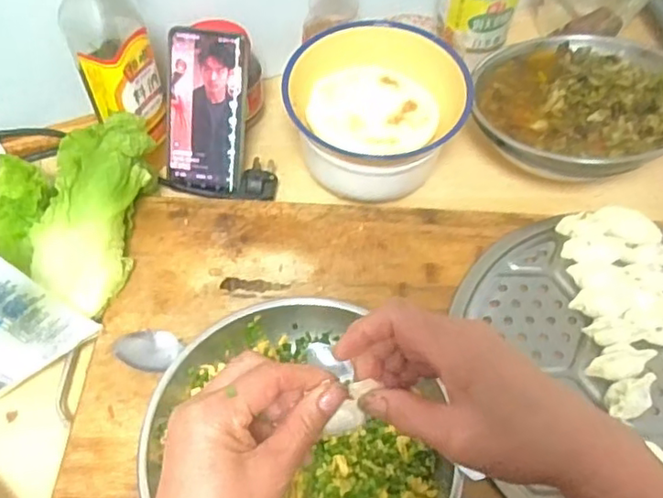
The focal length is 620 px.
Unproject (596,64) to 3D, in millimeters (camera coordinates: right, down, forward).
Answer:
(298, -207, 694)

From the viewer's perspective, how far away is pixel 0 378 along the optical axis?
18.90 inches

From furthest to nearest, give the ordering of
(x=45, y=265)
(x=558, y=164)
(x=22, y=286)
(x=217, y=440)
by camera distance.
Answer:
(x=558, y=164), (x=45, y=265), (x=22, y=286), (x=217, y=440)

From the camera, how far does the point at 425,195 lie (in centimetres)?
65.2

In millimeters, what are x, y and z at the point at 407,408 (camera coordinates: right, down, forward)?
(38, 81, 311)

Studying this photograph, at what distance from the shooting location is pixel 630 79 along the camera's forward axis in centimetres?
67.6

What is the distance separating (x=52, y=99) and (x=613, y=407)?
58.6cm

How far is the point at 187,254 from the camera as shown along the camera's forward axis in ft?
1.867

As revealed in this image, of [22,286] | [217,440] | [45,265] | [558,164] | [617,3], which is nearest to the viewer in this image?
[217,440]

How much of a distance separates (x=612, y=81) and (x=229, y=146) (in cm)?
41.8

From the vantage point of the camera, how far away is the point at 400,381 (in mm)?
348

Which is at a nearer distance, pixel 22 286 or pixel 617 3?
pixel 22 286

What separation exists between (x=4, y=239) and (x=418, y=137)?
0.376 meters

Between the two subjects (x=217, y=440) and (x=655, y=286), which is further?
(x=655, y=286)

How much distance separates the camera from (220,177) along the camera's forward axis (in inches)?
24.81

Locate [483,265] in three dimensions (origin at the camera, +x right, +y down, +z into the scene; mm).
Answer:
(139, 15, 564)

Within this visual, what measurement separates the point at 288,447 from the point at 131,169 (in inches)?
14.03

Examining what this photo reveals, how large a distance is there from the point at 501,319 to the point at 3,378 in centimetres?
40.8

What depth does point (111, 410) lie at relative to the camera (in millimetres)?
485

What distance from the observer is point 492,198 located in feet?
2.152

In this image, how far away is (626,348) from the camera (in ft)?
1.640

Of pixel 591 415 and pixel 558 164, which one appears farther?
pixel 558 164

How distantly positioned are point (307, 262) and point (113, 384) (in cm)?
19.6
